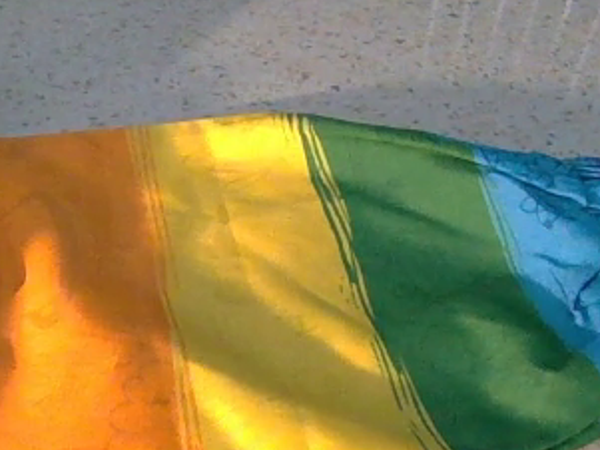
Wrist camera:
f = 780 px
pixel x=303, y=186 depth estimate: 270 millimetres.
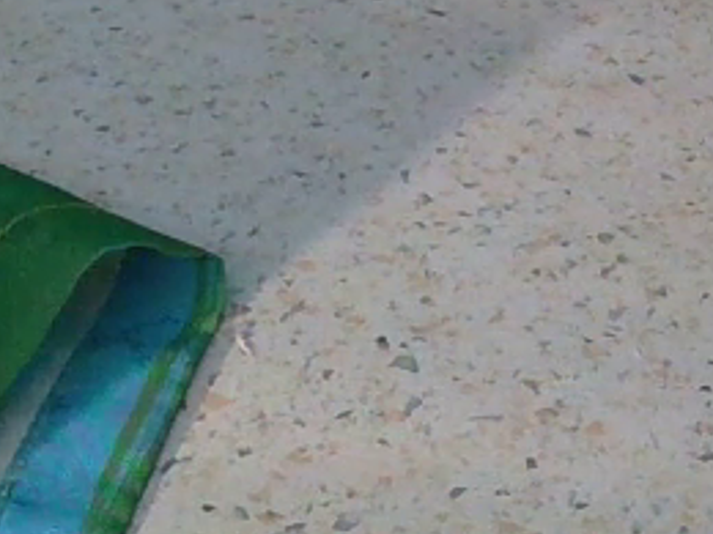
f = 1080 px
pixel x=681, y=406 depth estimate: 201 millimetres.
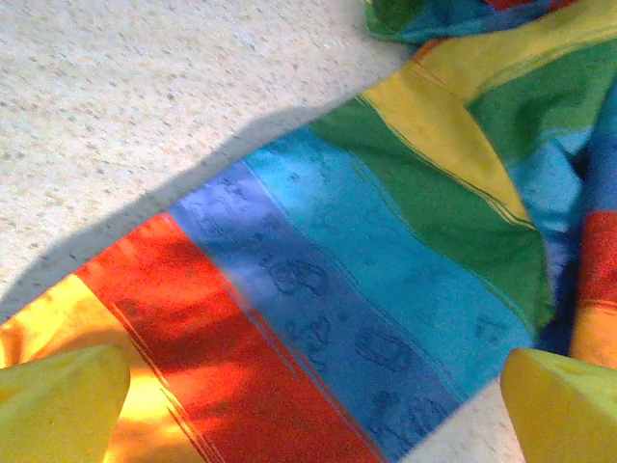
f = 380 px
pixel x=582, y=447 depth estimate: 68 millimetres.
